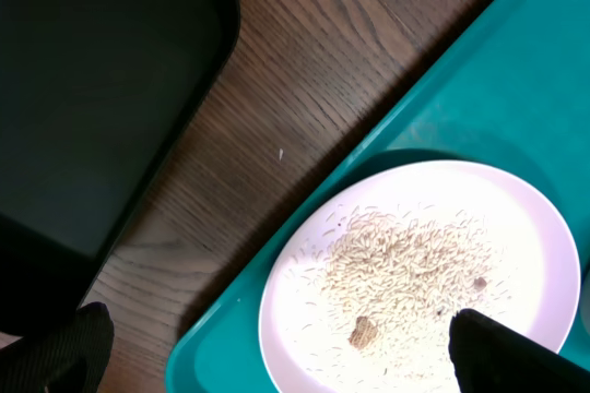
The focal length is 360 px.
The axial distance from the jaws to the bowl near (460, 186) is 11 centimeters.
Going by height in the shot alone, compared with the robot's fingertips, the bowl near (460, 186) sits higher.
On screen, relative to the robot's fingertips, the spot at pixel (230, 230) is higher.
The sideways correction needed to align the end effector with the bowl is 10 centimeters right.
